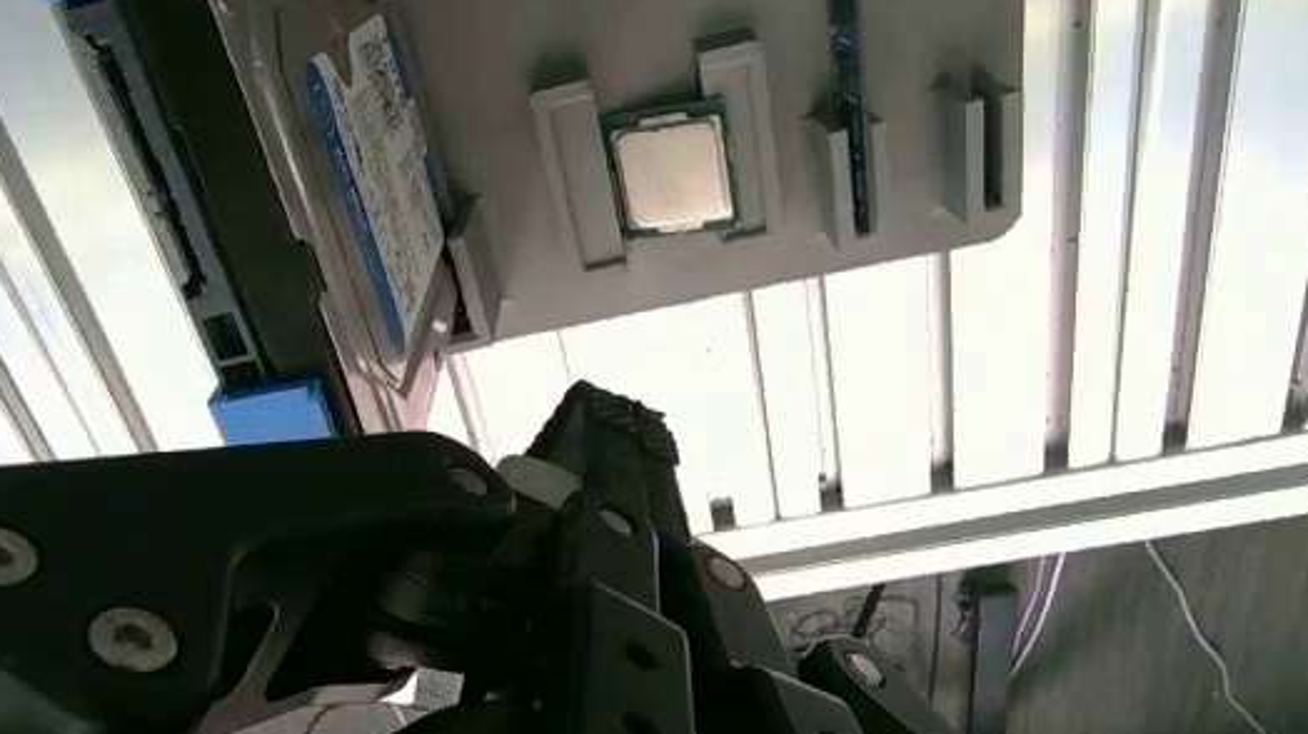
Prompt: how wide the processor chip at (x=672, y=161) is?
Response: about 3.1 cm

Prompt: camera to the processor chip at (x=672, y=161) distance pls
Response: about 28.5 cm

